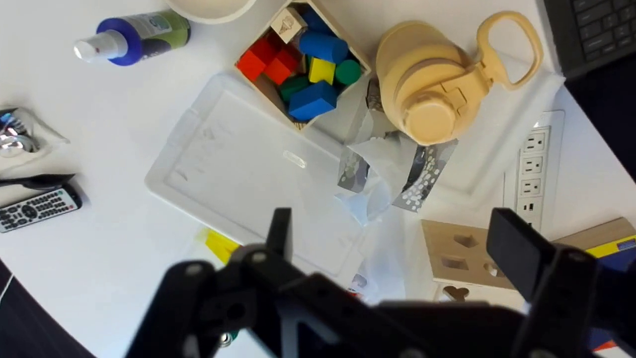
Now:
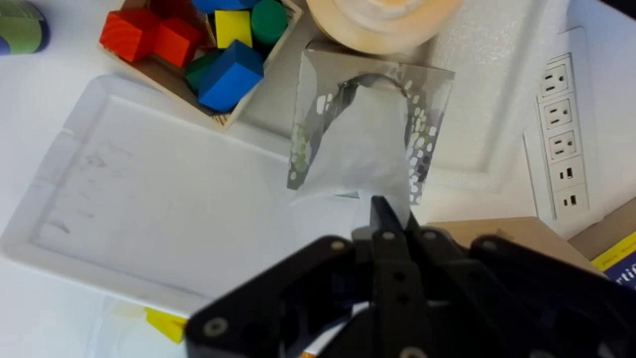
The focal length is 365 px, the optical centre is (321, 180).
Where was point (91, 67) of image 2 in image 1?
[211, 64]
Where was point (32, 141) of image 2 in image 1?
[155, 103]
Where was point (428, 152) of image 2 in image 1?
[431, 183]
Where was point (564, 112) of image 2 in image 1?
[537, 165]
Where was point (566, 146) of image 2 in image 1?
[533, 188]
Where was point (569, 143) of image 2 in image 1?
[535, 187]
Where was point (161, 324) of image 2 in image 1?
[216, 249]
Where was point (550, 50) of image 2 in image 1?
[536, 123]
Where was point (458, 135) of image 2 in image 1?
[457, 165]
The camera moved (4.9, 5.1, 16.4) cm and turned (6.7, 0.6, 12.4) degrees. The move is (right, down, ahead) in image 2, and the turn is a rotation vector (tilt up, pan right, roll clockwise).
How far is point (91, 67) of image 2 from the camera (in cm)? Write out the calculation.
In image 1: (211, 64)
Lens distortion: small
With the camera's turn undone = (211, 64) rotated by (-6.7, -0.6, -12.4) degrees = (192, 135)
Shift in x = 192 - 91 = 101 px
Pixels from centre = 192 - 321 = -129 px
Depth = (focal length * move right - pixels from centre * move ahead) / shift = (365 * 4.9 - (-129) * 16.4) / 101 = (1788.5 - (-2115.6)) / 101 = 3904.1 / 101 = 38.7 cm
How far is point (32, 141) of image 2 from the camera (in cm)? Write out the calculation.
In image 1: (155, 103)
Lens distortion: small
With the camera's turn undone = (155, 103) rotated by (-6.7, -0.6, -12.4) degrees = (144, 183)
Shift in x = 144 - 32 = 112 px
Pixels from centre = 144 - 321 = -177 px
Depth = (focal length * move right - pixels from centre * move ahead) / shift = (365 * 4.9 - (-177) * 16.4) / 112 = (1788.5 - (-2902.8)) / 112 = 4691.3 / 112 = 41.9 cm
